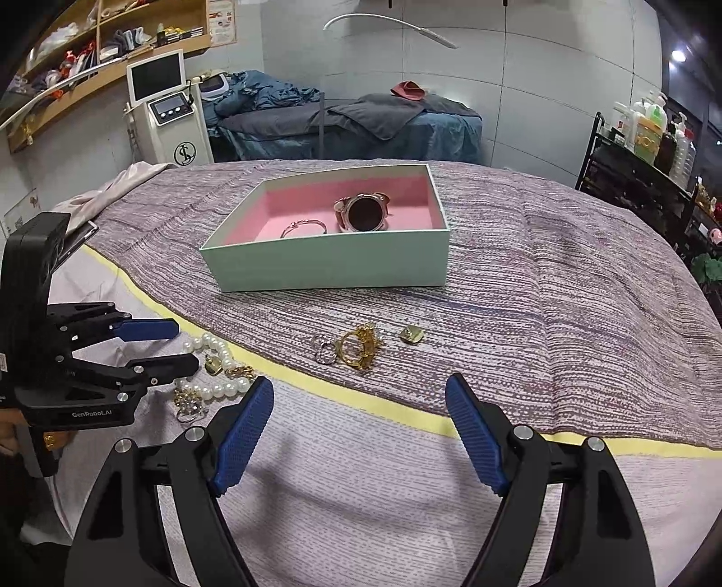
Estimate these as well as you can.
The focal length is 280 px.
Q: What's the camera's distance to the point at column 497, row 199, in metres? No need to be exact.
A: 0.29m.
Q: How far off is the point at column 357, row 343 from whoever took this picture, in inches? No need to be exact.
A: 7in.
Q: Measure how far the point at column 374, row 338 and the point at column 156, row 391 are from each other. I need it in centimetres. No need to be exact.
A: 16cm.
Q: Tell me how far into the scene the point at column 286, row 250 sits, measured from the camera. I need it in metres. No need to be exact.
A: 0.20m.
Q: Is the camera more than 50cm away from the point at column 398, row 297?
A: No.
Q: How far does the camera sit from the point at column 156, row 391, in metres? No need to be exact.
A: 0.15m.
